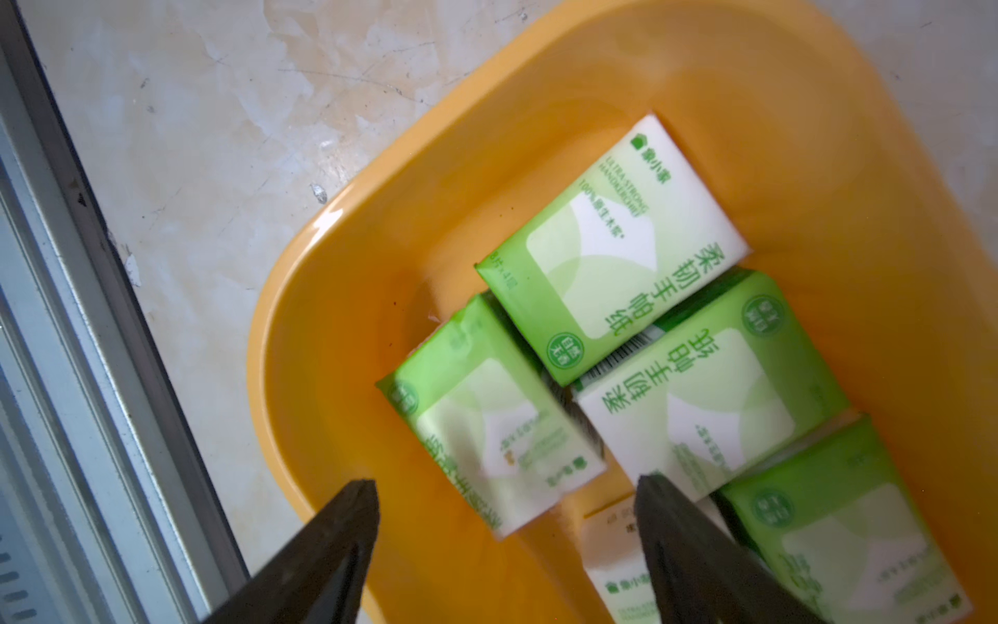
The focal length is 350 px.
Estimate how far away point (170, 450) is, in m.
0.180
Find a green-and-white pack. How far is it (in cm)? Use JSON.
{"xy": [635, 237], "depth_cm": 10.9}
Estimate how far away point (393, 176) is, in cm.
8.4
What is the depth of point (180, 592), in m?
0.183
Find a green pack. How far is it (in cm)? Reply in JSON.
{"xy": [719, 384], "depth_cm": 11.3}
